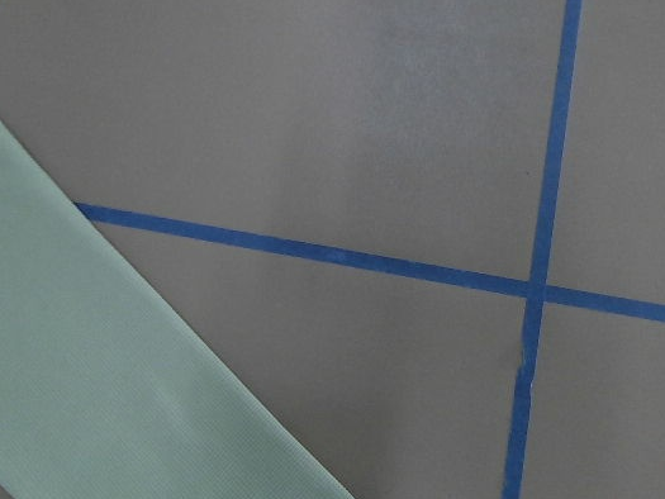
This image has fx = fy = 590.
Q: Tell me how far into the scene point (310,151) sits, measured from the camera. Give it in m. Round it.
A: It's about 0.38 metres away.
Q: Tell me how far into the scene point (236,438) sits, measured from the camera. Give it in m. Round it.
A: It's about 0.35 metres away.
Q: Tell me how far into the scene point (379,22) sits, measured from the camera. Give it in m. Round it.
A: It's about 0.39 metres away.
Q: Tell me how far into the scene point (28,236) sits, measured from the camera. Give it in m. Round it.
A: It's about 0.38 metres away.
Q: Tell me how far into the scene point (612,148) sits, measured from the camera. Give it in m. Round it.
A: It's about 0.36 metres away.
